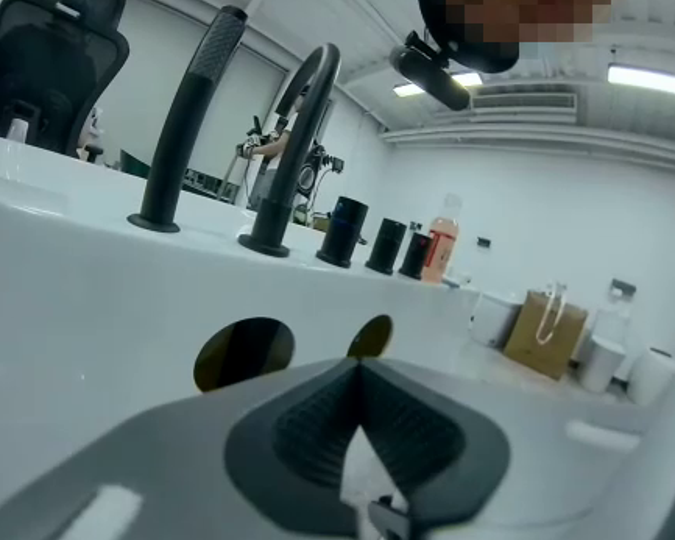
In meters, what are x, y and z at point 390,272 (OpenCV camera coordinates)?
(0.083, 0.004, 0.363)

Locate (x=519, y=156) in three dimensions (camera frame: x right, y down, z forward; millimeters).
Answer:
(2373, -1421, 2339)

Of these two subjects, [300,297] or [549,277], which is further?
[549,277]

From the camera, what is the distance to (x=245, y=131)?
264.8 cm

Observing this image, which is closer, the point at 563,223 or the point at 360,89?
the point at 563,223

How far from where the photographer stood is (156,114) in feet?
6.361

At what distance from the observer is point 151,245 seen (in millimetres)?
140

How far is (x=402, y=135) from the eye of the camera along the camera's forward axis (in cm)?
327.9

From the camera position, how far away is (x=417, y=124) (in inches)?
133.57

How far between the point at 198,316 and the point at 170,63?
3.335 meters

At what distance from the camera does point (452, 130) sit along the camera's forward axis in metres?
2.638

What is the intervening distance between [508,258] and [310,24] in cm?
367.6

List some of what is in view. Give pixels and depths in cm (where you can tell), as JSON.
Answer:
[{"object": "black tap", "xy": [301, 147], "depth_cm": 21.4}, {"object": "bathtub", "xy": [35, 297]}]

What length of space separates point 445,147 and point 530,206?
1.605m

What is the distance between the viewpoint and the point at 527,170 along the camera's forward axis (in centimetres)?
227.3

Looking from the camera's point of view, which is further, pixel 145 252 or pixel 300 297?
pixel 300 297

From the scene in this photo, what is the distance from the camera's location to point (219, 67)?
130 millimetres

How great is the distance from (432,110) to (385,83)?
0.826m
